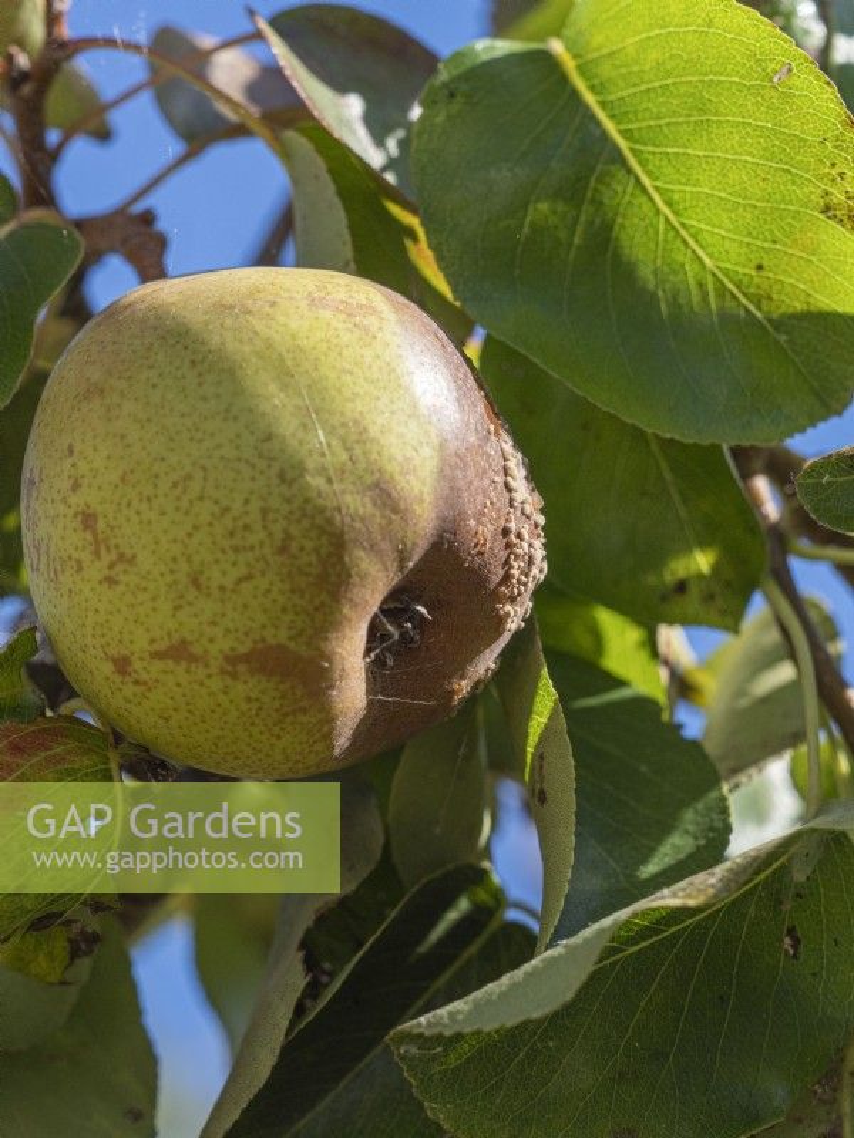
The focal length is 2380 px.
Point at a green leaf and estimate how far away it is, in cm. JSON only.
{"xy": [541, 763], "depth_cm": 31.4}
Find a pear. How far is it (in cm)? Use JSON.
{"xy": [273, 521], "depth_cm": 27.8}
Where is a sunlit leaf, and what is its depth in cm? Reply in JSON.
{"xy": [628, 505], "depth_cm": 36.7}
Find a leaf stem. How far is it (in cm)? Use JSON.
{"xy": [807, 689], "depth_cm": 35.6}
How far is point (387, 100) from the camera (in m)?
0.385
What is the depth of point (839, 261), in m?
0.328
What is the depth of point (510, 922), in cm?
35.7
